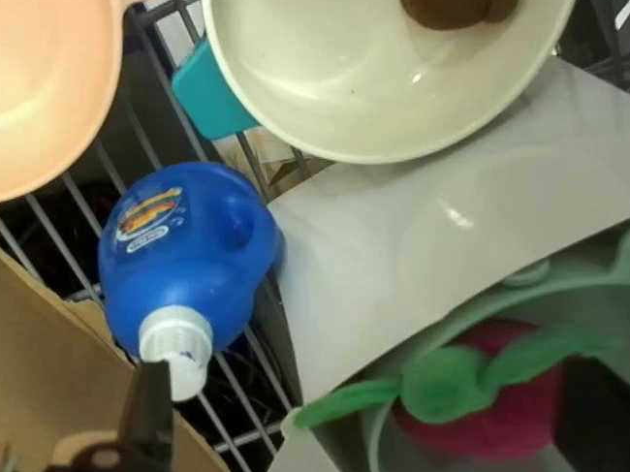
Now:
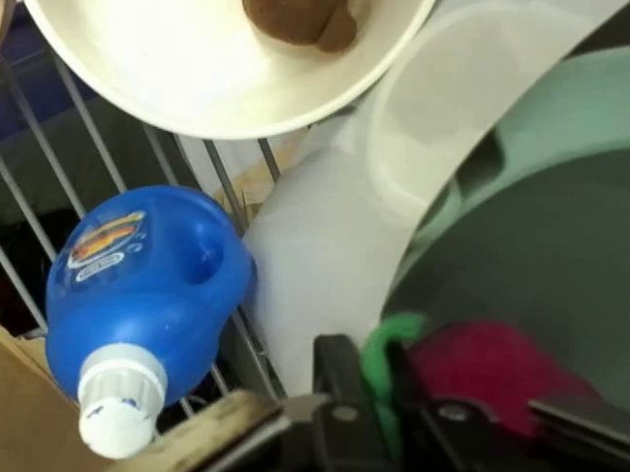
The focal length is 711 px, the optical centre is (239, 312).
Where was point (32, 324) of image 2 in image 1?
[77, 286]
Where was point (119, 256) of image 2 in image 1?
[164, 229]
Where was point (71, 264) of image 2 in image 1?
[119, 236]
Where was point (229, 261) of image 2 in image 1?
[258, 230]
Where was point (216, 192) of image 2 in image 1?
[240, 163]
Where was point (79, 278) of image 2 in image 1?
[130, 250]
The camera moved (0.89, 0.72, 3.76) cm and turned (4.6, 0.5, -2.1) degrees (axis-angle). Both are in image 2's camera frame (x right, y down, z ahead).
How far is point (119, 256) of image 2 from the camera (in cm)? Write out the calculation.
Match in image 1: (164, 229)
Lens distortion: small
Without the rotation = (164, 229) rotated by (-4.6, -0.5, 2.1) degrees = (160, 284)
Disparity in x = 160 − 119 = 41 px
Pixels from centre = 160 − 239 = -79 px
Depth = (focal length × move right − pixels from centre × move ahead) / disparity = (711 × 0.89 − (-79) × 3.76) / 41 = (632.79 − (-297.04)) / 41 = 929.83 / 41 = 22.7 cm
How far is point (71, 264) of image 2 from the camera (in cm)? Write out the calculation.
Match in image 1: (119, 236)
Lens distortion: small
Without the rotation = (119, 236) rotated by (-4.6, -0.5, 2.1) degrees = (115, 289)
Disparity in x = 115 − 71 = 44 px
Pixels from centre = 115 − 239 = -124 px
Depth = (focal length × move right − pixels from centre × move ahead) / disparity = (711 × 0.89 − (-124) × 3.76) / 44 = (632.79 − (-466.24)) / 44 = 1099.03 / 44 = 25.0 cm
